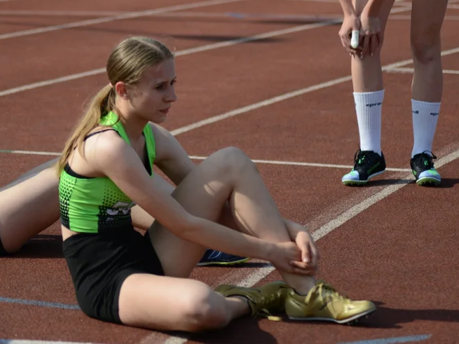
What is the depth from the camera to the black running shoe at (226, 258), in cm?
975.8
